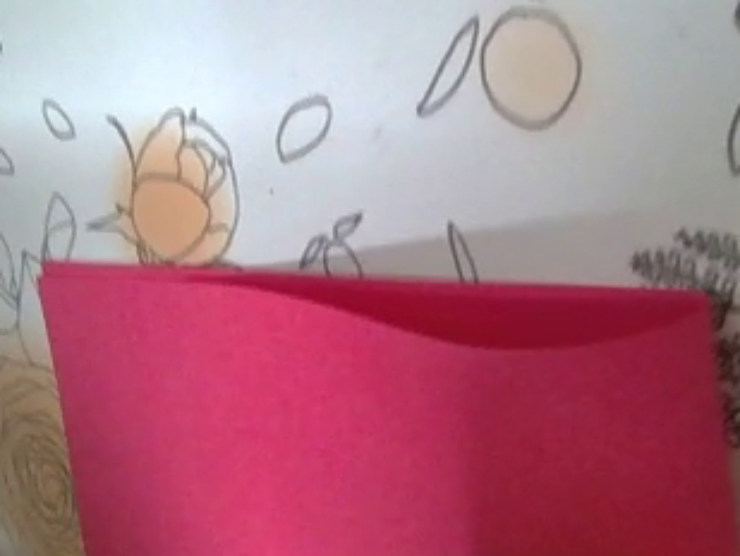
> Give the depth of the surface at (159, 411) relative to the camera.
around 11.5 centimetres
> How far does the camera sit from the surface at (468, 68)?
around 7.9 centimetres
> Is the surface at (671, 389) nearer to the camera than the surface at (82, 154), or the other way round?
the surface at (671, 389)
> Is the surface at (101, 458) at less than 20 centimetres from the camera? True or false?
true
> What's the distance to the surface at (226, 411) from the camera position?
around 10.6 centimetres
> What's the camera's distance to the surface at (152, 70)?
around 10.4 centimetres
